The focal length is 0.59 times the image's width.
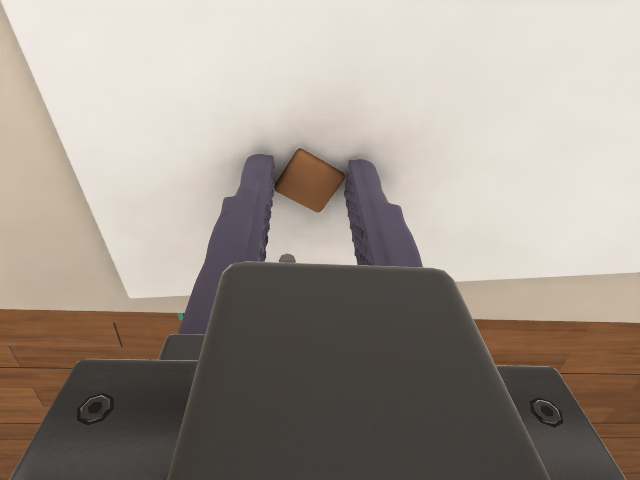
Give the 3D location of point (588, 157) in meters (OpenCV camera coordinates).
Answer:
(0.117, -0.036, 0.169)

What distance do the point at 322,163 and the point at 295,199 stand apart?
0.79 inches

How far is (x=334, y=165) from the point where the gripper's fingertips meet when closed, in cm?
1.1

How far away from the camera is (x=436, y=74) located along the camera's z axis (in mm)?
147

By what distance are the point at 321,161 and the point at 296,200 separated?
21mm

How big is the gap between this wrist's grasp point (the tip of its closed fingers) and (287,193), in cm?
1.3

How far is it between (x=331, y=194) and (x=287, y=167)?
22mm

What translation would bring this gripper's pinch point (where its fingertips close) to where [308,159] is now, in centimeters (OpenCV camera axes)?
(-0.1, -0.5, -0.7)

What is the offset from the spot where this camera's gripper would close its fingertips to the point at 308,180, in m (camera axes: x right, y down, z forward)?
(-0.001, 0.003, -0.002)

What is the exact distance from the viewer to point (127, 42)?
0.447 feet

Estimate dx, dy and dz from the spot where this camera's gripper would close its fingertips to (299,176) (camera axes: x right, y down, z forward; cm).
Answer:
(-0.4, 0.1, -0.3)

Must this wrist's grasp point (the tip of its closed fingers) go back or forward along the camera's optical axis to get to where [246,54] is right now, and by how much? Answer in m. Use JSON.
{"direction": "back", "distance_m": 0.026}

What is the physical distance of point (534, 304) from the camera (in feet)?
0.779

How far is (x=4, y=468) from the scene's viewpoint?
1772 mm

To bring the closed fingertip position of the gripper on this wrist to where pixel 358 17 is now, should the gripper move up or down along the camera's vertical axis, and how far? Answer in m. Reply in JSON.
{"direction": "up", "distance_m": 0.049}

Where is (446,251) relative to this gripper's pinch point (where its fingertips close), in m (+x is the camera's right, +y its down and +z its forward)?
(0.068, 0.034, 0.029)

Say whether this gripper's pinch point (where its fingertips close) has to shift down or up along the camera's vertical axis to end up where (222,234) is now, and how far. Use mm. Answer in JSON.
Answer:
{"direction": "down", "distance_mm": 26}

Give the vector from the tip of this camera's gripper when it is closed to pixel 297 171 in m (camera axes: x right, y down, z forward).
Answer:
(-0.005, -0.001, -0.005)

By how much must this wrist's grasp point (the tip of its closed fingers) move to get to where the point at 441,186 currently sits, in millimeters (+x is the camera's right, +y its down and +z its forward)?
(59, 4, 8)

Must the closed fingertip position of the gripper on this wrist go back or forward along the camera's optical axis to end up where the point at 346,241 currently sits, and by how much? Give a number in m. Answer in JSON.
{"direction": "forward", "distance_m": 0.023}
